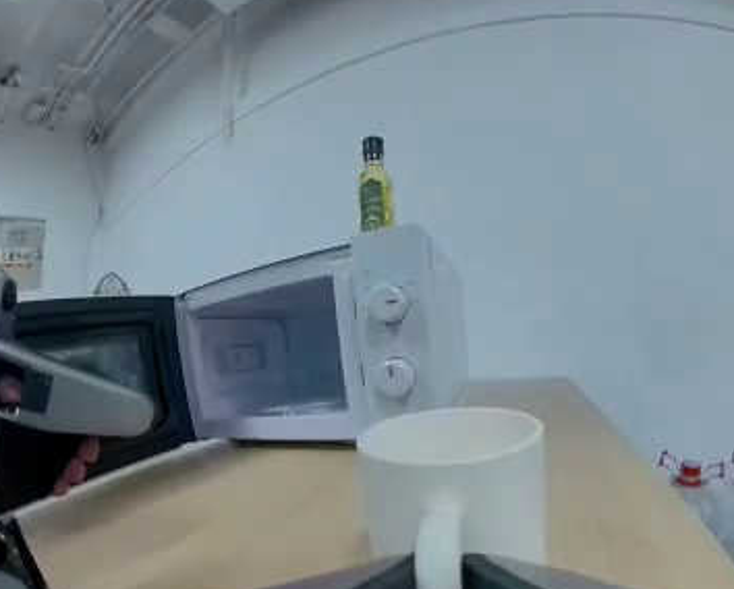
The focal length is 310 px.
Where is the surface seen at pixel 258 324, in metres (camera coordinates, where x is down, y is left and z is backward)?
(0.055, 0.227, -0.670)

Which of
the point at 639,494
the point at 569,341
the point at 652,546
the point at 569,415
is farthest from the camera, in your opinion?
the point at 569,341

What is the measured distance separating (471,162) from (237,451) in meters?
1.037

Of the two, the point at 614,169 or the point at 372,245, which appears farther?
the point at 614,169

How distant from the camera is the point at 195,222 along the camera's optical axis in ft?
5.496

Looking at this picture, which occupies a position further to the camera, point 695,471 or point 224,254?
point 224,254

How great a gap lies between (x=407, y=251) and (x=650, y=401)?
90.4 cm

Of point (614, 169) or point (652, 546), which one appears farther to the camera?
point (614, 169)

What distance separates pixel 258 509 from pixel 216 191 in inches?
65.88

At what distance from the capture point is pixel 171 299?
0.492 m

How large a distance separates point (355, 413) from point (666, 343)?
0.926 m

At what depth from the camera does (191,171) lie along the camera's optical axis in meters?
1.753

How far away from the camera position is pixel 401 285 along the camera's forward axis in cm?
32.2

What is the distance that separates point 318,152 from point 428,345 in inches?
48.46

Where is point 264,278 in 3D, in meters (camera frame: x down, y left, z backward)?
(-0.023, 0.135, -0.436)

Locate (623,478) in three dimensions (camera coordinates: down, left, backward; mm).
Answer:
(146, -215, -175)

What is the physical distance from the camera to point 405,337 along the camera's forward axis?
314 mm

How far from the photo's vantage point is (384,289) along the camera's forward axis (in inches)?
12.36

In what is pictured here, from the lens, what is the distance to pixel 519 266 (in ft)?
2.968

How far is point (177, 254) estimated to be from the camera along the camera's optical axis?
174.6cm

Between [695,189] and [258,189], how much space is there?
1.648 metres

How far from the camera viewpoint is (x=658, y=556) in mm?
80

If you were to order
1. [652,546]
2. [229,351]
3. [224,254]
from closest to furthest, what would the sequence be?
[652,546] < [229,351] < [224,254]
